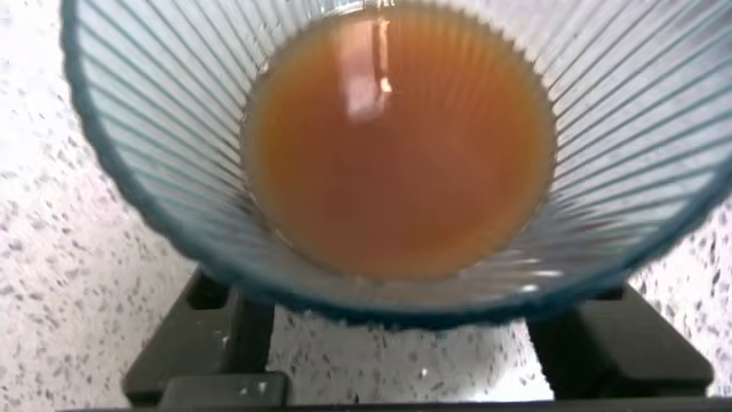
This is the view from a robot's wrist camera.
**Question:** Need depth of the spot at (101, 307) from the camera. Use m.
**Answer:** 0.15 m

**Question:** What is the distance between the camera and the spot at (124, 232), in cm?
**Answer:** 15 cm

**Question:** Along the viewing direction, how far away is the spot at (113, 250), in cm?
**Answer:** 15 cm

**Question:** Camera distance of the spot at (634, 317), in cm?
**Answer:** 8 cm

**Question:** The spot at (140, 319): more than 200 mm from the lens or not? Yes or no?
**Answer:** No

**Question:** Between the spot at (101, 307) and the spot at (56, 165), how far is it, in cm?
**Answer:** 7 cm

